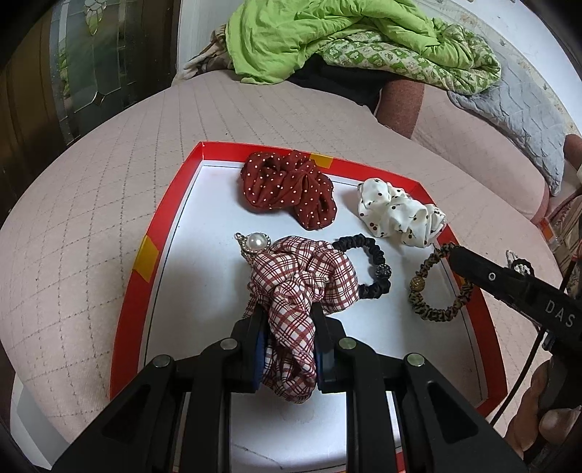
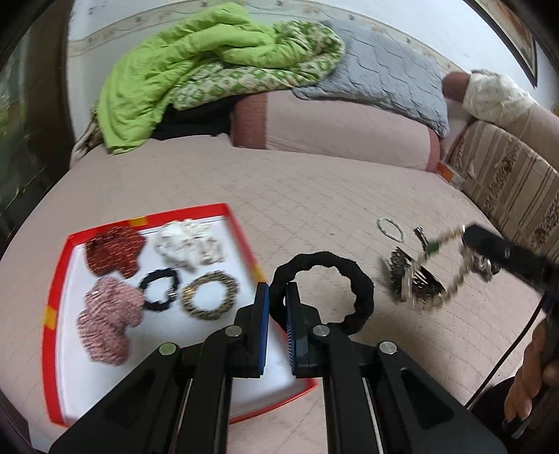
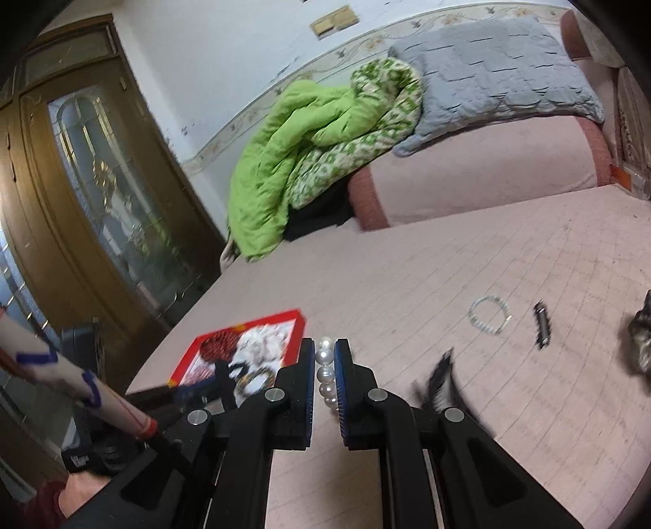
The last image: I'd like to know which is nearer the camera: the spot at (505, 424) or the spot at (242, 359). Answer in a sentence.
Between the spot at (505, 424) and the spot at (242, 359), the one that comes first in depth is the spot at (505, 424).
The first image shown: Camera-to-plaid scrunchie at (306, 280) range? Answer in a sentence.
The picture puts the plaid scrunchie at (306, 280) at a depth of 10.9 cm.
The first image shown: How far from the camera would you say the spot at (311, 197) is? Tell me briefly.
The scene depth at the spot at (311, 197) is 16.6 cm.
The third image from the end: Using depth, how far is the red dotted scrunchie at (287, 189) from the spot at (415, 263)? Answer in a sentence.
As the crow flies, the red dotted scrunchie at (287, 189) to the spot at (415, 263) is 13.3 cm.
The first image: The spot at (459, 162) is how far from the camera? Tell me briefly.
The spot at (459, 162) sits 47.4 cm from the camera.
